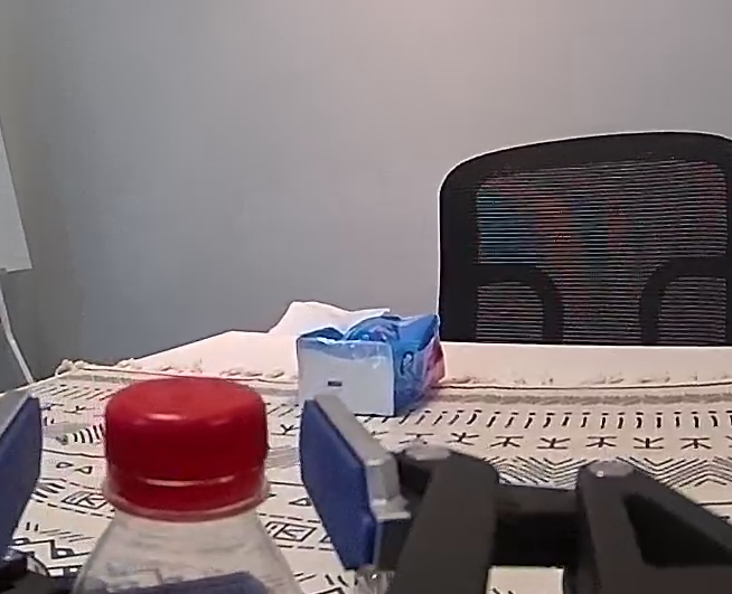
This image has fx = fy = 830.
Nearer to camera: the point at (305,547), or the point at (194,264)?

the point at (305,547)

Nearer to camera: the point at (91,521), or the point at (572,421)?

the point at (91,521)

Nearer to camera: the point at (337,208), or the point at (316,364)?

the point at (316,364)

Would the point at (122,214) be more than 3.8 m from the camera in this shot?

nope

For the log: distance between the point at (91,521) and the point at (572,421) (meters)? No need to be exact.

0.40 m

